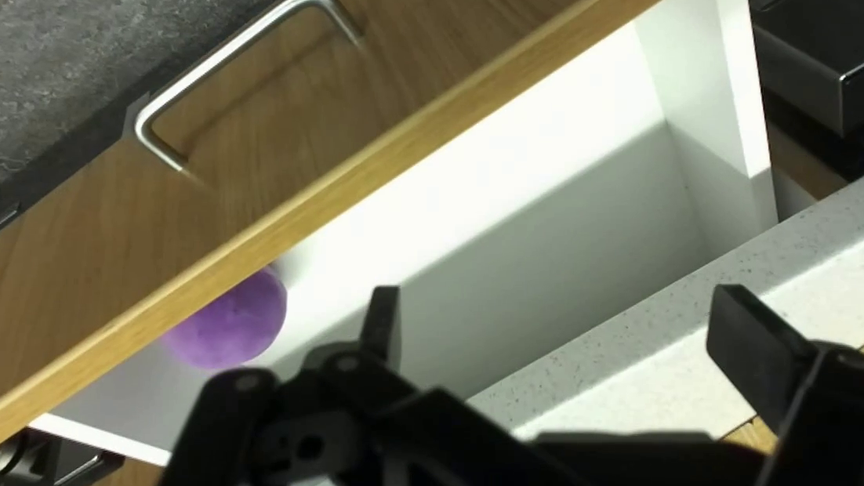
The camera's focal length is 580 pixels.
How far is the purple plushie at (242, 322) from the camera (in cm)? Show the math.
True size ≈ 6.9 cm
Edges: (185, 362), (285, 294)
Apparent size = √((285 - 185)² + (362 - 294)²) = 121 px
Depth = focal length × true size / apparent size = 580 × 6.9 / 121 = 33.1 cm
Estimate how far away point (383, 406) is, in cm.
9.8
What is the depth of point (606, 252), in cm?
47.3
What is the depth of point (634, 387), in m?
0.30
